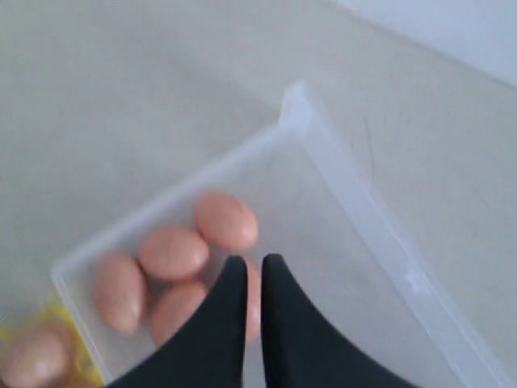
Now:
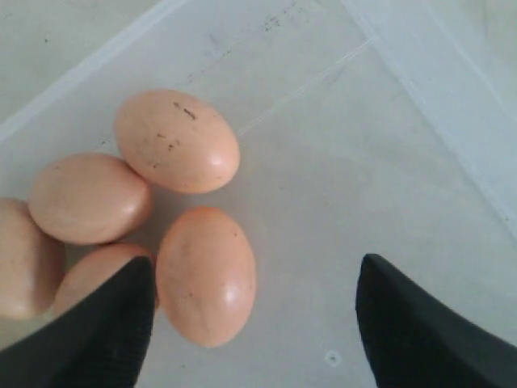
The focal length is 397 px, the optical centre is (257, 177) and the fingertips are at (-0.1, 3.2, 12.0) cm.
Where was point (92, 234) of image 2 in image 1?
[177, 273]
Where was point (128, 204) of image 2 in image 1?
[199, 255]
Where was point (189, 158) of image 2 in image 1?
[233, 229]
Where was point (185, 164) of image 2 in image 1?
[230, 233]
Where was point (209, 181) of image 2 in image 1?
[242, 243]
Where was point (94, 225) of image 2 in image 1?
[178, 267]
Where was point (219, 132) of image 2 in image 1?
[248, 217]
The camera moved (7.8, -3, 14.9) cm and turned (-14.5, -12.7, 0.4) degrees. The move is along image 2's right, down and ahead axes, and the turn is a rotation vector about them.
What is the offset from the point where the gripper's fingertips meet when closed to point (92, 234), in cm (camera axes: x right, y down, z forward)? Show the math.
Match in image 1: (177, 273)
Lens distortion: small
With the camera's turn undone = (177, 273) rotated by (14.5, 12.7, -0.4) degrees = (268, 170)
Shift in x = 268 - 92 = 176 px
Pixels from centre = 268 - 257 = 11 px
Depth = (focal length · move right - pixels from centre · move ahead) / shift = (397 · 7.8 - 11 · 14.9) / 176 = (3096.6 - 163.9) / 176 = 2932.7 / 176 = 16.7 cm
Right of the camera = (x - centre x) · depth / focal length = (92 - 257) · 16.7 / 397 = -6.9 cm
Down from the camera = (y - centre y) · depth / focal length = (234 - 177) · 16.7 / 397 = 2.4 cm
Offset = (right, down, depth) - fingertips = (-6.9, 2.4, 16.7) - (-0.1, 3.2, 12.0) = (-6.8, -0.8, 4.7) cm
Would closing now pinch that exact spot? no
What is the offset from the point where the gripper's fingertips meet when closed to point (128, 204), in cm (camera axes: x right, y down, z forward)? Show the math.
Match in image 1: (199, 255)
Lens distortion: small
With the camera's turn undone = (199, 255) rotated by (14.5, 12.7, -0.4) degrees = (288, 153)
Shift in x = 288 - 128 = 160 px
Pixels from centre = 288 - 257 = 31 px
Depth = (focal length · move right - pixels from centre · move ahead) / shift = (397 · 7.8 - 31 · 14.9) / 160 = (3096.6 - 461.9) / 160 = 2634.7 / 160 = 16.5 cm
Right of the camera = (x - centre x) · depth / focal length = (128 - 257) · 16.5 / 397 = -5.4 cm
Down from the camera = (y - centre y) · depth / focal length = (204 - 177) · 16.5 / 397 = 1.1 cm
Offset = (right, down, depth) - fingertips = (-5.4, 1.1, 16.5) - (-0.1, 3.2, 12.0) = (-5.3, -2.1, 4.5) cm
Would closing now pinch that exact spot? no
